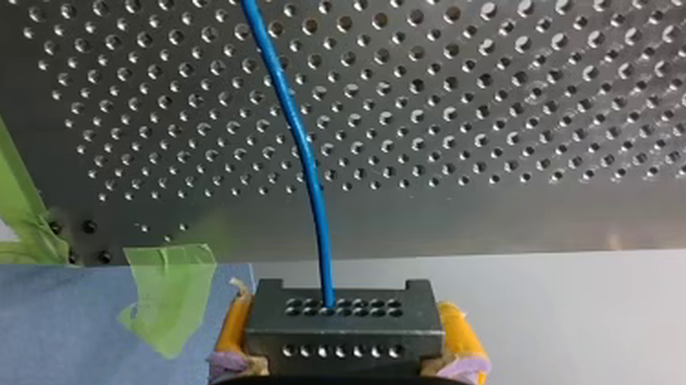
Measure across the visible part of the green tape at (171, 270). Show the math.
Physical size ≈ 8.4 cm
Edges: (160, 352), (171, 246)
Apparent size = √((171 - 160)² + (352 - 246)²) = 107 px
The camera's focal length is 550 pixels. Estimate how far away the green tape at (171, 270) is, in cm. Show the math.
Depth = focal length · physical size / apparent size = 550 · 8.4 / 107 = 43.2 cm
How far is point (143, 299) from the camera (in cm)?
46.4
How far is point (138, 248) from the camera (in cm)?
44.0
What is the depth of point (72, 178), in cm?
40.1
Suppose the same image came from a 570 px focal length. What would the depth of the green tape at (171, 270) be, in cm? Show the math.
Depth = focal length · physical size / apparent size = 570 · 8.4 / 107 = 44.7 cm
